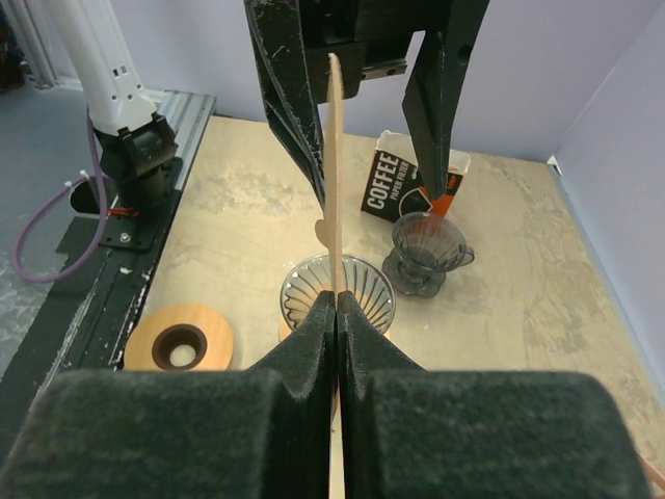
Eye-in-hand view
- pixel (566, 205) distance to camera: 79.5cm
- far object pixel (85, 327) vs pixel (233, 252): pixel (233, 252)
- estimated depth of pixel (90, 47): 42.3cm
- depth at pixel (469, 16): 19.1cm
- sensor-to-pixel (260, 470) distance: 3.2cm
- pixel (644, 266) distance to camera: 64.5cm
